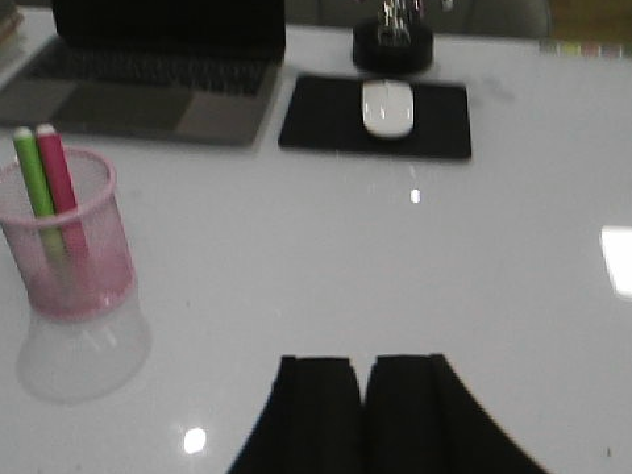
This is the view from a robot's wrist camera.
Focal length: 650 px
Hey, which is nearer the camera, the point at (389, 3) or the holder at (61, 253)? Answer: The holder at (61, 253).
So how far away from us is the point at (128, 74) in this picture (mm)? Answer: 794 mm.
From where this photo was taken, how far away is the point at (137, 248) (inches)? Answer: 22.8 in.
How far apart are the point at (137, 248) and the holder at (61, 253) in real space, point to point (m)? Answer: 0.111 m.
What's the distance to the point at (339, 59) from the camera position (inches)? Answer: 33.6 in.
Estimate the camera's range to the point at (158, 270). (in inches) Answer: 21.9 in.
